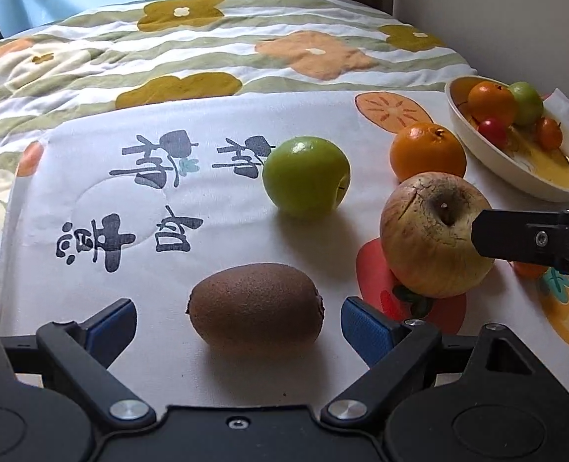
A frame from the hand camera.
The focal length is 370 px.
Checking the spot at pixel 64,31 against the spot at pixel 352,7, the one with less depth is the spot at pixel 64,31.
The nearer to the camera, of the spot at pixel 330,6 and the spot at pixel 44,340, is the spot at pixel 44,340.
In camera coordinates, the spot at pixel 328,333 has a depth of 20cm.
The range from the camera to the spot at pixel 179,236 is 23cm.
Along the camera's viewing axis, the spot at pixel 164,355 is 18cm out.
